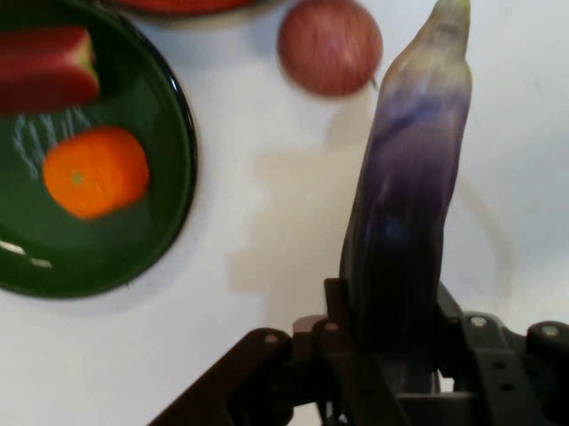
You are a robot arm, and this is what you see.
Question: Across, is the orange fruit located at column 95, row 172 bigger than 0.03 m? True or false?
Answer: true

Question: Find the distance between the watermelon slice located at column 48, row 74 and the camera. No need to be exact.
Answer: approx. 30 cm

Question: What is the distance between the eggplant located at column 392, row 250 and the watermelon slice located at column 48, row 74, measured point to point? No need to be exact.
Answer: approx. 24 cm

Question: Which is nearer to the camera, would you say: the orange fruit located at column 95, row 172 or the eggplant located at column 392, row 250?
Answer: the eggplant

